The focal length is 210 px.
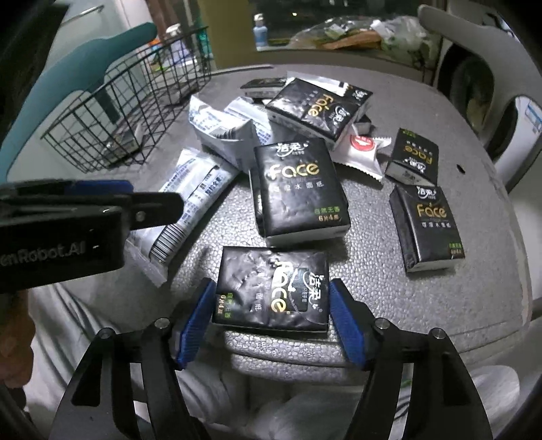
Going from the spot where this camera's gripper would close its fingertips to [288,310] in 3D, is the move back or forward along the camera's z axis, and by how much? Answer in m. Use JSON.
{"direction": "back", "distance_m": 0.033}

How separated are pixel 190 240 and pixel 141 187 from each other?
99 millimetres

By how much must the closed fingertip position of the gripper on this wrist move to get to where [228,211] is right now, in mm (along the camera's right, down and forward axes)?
(-32, -48, 25)

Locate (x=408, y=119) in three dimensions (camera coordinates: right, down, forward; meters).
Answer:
(0.170, -0.132, 0.191)

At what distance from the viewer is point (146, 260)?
12.3 centimetres

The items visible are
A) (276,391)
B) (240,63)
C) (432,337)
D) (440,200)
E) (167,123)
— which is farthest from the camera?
(240,63)

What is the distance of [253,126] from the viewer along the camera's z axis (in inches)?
4.95

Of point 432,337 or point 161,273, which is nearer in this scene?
point 432,337

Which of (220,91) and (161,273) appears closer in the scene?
(161,273)

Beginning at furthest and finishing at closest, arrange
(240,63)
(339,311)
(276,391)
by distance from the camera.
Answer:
1. (240,63)
2. (276,391)
3. (339,311)

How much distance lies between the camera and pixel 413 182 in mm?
138

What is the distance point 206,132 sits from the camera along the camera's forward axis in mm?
145

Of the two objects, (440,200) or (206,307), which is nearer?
(206,307)

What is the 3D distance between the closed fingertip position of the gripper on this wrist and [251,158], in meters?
0.088

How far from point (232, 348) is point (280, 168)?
105 millimetres

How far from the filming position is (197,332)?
7.7 cm

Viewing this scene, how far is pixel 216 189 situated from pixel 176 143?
0.116m

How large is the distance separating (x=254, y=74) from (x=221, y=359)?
387mm

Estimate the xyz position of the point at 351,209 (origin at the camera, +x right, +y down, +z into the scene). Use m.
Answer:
(0.059, -0.013, 0.143)

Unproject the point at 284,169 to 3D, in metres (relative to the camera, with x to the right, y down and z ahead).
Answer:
(0.008, -0.032, 0.112)

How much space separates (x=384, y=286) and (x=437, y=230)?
5.2 cm

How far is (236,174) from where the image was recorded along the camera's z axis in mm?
163

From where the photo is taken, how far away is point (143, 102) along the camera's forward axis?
1.063 ft

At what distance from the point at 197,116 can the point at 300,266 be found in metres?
0.144

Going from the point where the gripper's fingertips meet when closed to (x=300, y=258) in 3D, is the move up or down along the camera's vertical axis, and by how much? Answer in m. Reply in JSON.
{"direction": "up", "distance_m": 0.020}

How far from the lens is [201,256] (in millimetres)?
139

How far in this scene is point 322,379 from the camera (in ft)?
0.302
